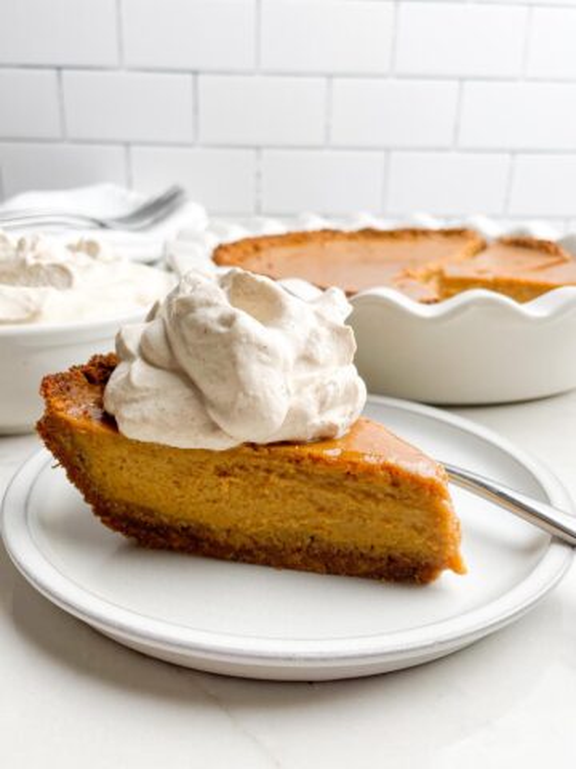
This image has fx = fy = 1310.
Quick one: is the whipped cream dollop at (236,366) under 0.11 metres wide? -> yes
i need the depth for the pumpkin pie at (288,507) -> 0.346 metres
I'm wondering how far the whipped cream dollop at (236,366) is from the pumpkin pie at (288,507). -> 0.042 metres
